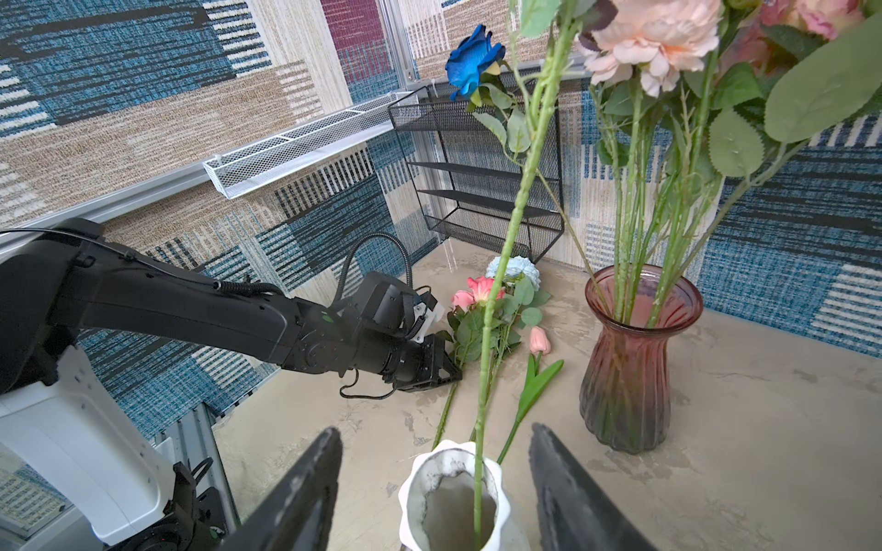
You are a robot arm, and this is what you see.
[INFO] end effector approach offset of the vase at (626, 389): 0.203m
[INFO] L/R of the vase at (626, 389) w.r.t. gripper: right
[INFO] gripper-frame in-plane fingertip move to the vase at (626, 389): right 0.217m, then down 0.183m
